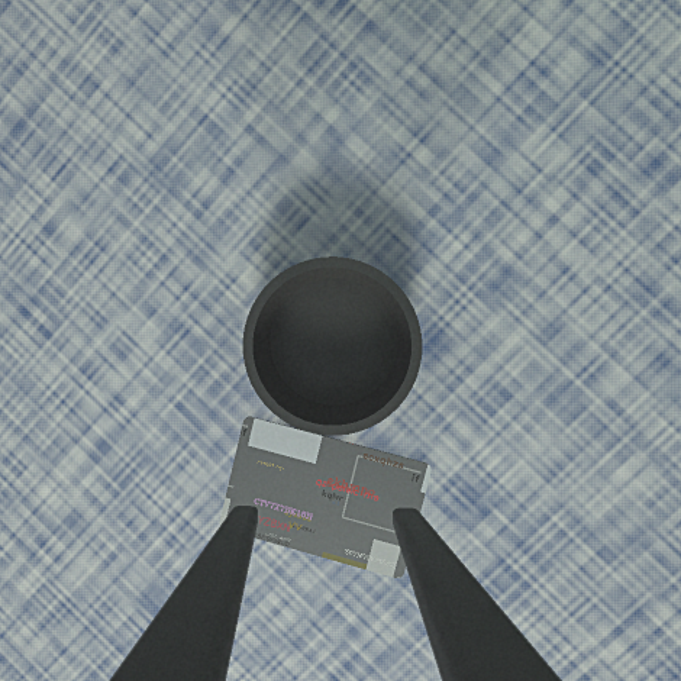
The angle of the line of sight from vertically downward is 4°.
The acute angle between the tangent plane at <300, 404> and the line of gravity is 6°.
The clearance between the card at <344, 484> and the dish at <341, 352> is 1.0cm.
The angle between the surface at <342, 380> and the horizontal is 0°.
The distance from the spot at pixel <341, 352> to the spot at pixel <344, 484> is 5.9cm.
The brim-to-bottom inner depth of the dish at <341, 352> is 2.7cm.
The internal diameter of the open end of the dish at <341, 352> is 6.0cm.
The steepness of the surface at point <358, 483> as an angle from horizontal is 0°.
